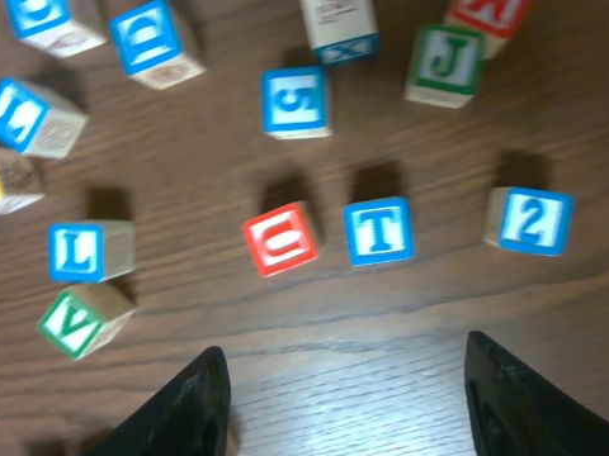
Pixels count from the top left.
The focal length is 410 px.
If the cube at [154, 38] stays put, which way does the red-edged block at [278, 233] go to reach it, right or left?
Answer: left
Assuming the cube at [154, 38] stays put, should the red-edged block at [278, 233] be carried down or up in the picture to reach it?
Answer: up
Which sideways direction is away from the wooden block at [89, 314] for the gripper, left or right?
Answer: right
